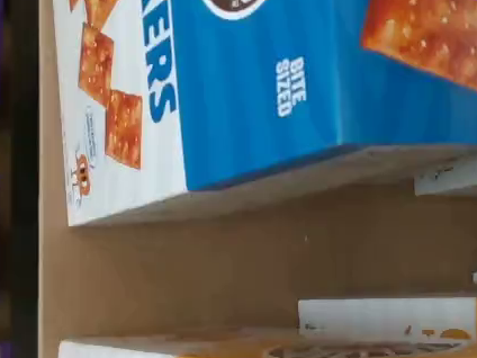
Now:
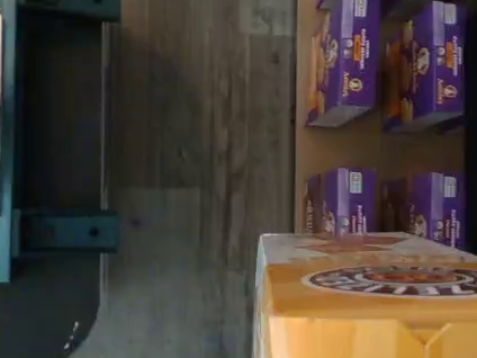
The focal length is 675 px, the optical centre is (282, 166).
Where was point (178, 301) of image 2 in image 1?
out of view
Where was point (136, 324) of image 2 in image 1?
out of view
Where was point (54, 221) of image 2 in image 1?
out of view
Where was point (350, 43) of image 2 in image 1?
out of view
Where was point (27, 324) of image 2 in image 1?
out of view
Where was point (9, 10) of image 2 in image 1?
out of view
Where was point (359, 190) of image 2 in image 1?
out of view
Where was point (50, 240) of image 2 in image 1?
out of view
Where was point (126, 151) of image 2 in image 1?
out of view
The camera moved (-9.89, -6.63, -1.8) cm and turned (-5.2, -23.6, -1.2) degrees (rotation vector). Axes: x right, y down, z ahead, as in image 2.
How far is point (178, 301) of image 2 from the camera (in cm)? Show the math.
Match in image 1: out of view, so can't triangulate
Estimated depth ≈ 102.5 cm
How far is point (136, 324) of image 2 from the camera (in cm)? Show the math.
Match in image 1: out of view, so can't triangulate
Estimated depth ≈ 101.2 cm
